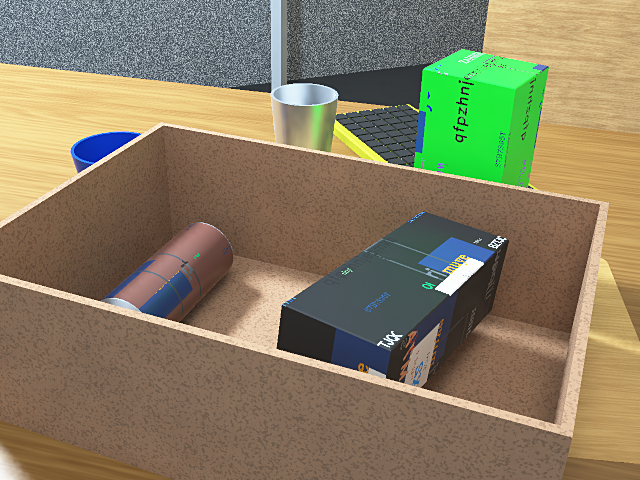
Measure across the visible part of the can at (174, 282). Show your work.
Actual size ≈ 5.1 cm
Opposite edges: (151, 256), (194, 305)
Size in the image = √((194 - 151)² + (305 - 256)²) = 65 px
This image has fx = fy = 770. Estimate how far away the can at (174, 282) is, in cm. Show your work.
Depth = focal length × actual size / size in the image = 770 × 5.1 / 65 = 60.4 cm
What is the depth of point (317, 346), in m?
0.442
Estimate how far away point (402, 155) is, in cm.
89.0
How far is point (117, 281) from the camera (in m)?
0.660
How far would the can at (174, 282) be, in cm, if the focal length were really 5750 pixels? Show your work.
Depth = focal length × actual size / size in the image = 5750 × 5.1 / 65 = 451.2 cm
